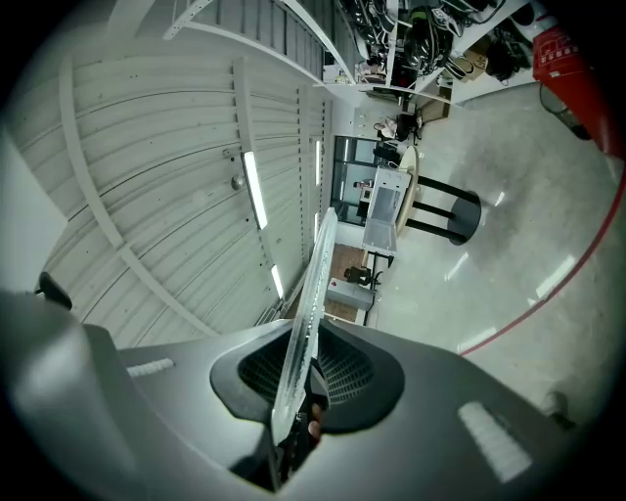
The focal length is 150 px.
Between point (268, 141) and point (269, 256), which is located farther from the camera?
point (269, 256)

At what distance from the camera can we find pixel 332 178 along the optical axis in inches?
240.98

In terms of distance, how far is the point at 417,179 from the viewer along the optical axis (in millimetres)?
905

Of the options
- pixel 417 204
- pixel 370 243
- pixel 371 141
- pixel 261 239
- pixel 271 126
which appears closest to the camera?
pixel 370 243

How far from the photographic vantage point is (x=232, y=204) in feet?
7.375

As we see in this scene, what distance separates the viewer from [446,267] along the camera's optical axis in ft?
4.659

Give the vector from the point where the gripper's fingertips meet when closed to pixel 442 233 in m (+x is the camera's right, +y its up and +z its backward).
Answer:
(1.329, 0.213, -1.092)

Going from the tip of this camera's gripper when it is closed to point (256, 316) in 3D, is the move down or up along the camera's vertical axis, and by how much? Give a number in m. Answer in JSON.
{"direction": "down", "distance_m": 1.923}

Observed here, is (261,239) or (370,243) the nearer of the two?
(370,243)

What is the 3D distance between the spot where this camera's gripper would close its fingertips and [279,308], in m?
5.089

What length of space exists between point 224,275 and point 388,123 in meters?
5.546

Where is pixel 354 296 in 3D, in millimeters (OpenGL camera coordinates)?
(1494, -1617, -4874)

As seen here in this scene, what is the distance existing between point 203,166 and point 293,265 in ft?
14.775

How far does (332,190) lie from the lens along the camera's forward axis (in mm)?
6516

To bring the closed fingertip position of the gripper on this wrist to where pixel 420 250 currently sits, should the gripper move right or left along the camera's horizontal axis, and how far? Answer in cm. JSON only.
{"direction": "right", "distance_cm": 198.0}

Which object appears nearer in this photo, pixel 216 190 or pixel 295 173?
pixel 216 190

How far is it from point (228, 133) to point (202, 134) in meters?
0.431

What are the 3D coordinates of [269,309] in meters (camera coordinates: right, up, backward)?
(-1.311, -1.896, -4.357)

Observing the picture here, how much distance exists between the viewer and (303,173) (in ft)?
13.447

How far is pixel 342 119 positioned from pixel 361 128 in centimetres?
74.2

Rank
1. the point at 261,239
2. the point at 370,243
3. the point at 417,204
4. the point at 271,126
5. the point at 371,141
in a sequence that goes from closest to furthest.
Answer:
the point at 370,243 < the point at 417,204 < the point at 271,126 < the point at 261,239 < the point at 371,141

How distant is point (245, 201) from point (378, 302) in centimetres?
445.8

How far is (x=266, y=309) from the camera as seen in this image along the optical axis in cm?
435.3

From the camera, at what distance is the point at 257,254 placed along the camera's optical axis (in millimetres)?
3319

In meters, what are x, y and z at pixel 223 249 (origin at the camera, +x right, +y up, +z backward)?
(-1.511, 0.004, -2.330)

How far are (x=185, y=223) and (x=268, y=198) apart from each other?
6.013 ft

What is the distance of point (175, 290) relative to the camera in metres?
1.614
